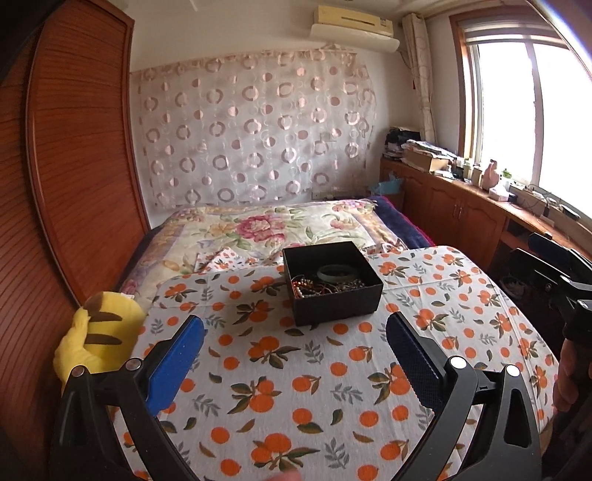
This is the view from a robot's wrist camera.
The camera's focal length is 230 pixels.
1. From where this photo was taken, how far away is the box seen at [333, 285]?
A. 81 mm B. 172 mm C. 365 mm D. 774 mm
C.
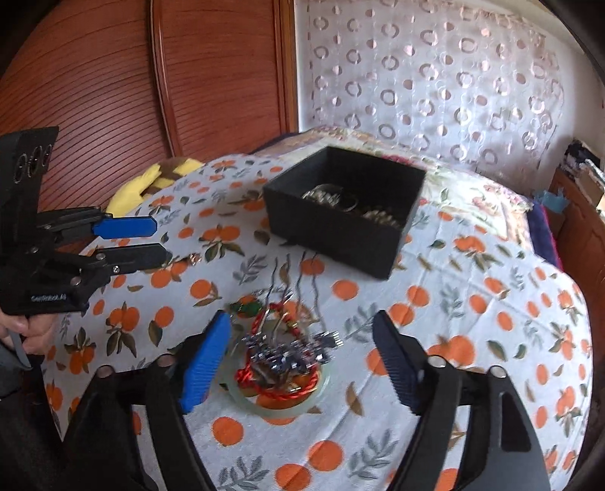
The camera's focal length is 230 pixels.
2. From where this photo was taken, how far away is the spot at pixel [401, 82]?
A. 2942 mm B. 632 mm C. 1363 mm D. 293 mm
C.
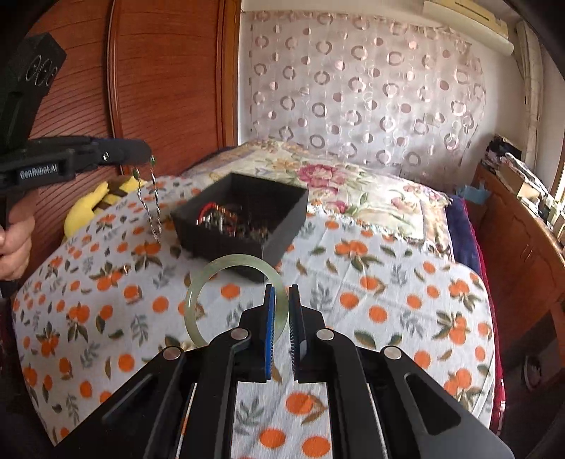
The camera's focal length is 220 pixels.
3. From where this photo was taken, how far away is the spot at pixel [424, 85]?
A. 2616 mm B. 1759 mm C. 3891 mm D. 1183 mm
D.
